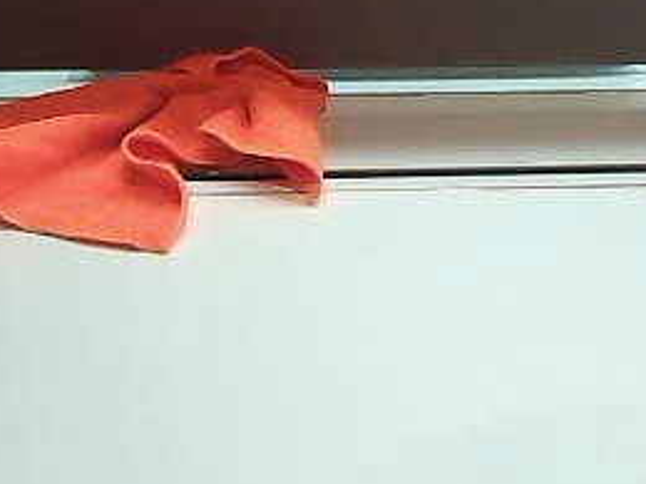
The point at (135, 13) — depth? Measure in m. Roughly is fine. ~0.70 meters
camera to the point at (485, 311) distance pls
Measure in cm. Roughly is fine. ~48 centimeters
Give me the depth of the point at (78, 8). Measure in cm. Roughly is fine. ~70 centimeters
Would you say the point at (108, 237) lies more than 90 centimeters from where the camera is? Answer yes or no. no
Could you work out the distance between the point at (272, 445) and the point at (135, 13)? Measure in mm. ~375 millimeters
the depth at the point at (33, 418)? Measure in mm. ~428 millimeters
